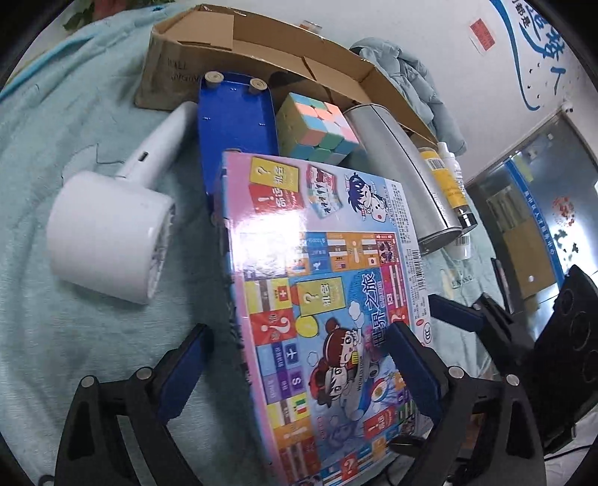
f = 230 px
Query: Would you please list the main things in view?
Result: Hair dryer, board game box, puzzle cube, blue object, metallic cylinder, yellow-and-black container, cardboard box, cloth, gripper fingers
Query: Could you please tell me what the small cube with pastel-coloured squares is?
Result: It is a Rubik's-style puzzle cube.
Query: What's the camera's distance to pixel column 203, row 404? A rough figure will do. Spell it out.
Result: Ten centimetres.
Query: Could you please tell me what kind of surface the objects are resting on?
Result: They are resting on a surface covered with a wrinkled blue-green cloth.
